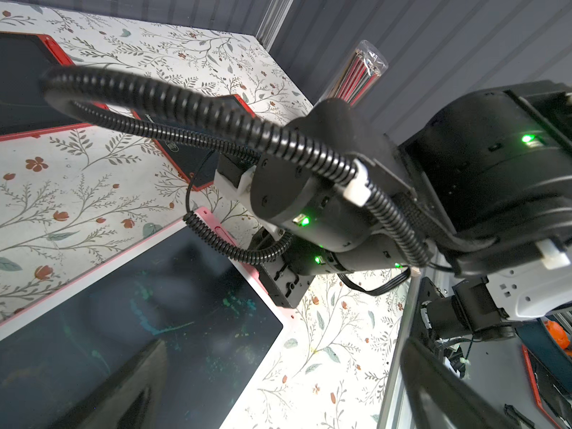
depth from camera for the surface at <414, 334>
In inches, please. Leave out the unit.

16.7

Hey, which is nearer the camera, the surface at <266, 79> or the surface at <58, 148>?

surface at <58, 148>

Hey, which is nearer the camera, the surface at <500, 266> or the surface at <183, 301>?

surface at <500, 266>

Which has more distance from the camera: the surface at <1, 315> or the surface at <249, 341>?

surface at <249, 341>

